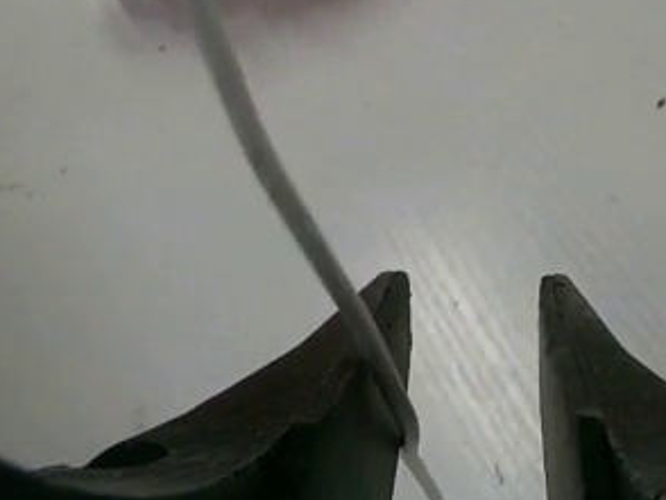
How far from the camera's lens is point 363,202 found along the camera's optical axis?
0.34m

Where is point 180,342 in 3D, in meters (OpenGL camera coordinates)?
(-0.052, -0.032, -0.332)

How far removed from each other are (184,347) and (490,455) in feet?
0.38

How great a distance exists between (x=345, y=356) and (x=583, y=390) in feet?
0.09

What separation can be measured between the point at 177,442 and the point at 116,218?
292 mm

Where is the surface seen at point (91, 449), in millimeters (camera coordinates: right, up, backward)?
(-78, -66, -322)

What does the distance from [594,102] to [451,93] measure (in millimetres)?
57

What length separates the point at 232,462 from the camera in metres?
0.08

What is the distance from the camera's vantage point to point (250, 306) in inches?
13.01

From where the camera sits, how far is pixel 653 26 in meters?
0.34

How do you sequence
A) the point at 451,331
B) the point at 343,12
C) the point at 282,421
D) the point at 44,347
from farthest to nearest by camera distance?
the point at 343,12 > the point at 44,347 > the point at 451,331 > the point at 282,421

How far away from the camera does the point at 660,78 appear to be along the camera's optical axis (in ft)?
1.07

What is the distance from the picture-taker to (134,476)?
0.07 metres

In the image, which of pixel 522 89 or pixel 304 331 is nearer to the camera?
pixel 304 331

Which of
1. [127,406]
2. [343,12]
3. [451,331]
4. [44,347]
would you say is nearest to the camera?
[451,331]

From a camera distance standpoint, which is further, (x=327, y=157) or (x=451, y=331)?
(x=327, y=157)

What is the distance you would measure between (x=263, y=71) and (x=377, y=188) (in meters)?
0.08

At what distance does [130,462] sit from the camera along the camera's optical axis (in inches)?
3.06

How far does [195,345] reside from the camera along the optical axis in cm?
32.9

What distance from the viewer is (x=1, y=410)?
0.34 meters

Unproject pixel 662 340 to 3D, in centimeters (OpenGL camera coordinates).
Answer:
(10.7, -3.0, -27.9)

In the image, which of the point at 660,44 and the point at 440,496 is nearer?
the point at 440,496

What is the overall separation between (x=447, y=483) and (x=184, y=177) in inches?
6.42
